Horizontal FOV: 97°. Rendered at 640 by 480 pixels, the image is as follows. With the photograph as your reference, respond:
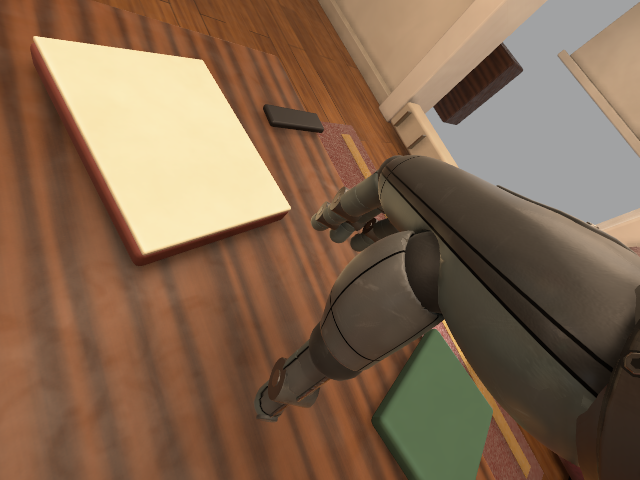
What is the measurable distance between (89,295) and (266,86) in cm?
51.6

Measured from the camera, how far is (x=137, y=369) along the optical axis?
0.923ft

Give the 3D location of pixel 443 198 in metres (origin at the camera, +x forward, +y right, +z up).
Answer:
(0.090, 0.039, 0.013)

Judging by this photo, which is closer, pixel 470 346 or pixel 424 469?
pixel 470 346

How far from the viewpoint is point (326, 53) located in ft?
6.29

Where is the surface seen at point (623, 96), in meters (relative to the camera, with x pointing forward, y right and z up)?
(1.981, 2.127, 1.006)

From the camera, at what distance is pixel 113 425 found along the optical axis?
0.26 m

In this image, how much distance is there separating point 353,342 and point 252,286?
12.11 inches

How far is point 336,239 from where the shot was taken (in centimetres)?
24.2

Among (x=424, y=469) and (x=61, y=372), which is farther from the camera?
(x=424, y=469)

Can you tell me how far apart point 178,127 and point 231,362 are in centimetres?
31.4

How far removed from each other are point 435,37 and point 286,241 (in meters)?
1.95

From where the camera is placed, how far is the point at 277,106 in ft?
1.88

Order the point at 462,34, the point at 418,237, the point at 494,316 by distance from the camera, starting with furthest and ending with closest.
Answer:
the point at 462,34 > the point at 418,237 > the point at 494,316

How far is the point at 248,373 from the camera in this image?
336 millimetres

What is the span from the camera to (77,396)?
25.0cm

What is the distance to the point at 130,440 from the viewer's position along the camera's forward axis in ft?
0.84

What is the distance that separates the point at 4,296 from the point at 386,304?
0.35 m

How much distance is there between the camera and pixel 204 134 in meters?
0.40

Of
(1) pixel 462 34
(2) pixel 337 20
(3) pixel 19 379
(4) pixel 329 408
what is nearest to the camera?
(3) pixel 19 379

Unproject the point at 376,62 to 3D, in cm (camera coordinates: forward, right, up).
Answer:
(205.7, 41.1, 129.2)

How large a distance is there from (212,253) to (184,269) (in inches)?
1.63
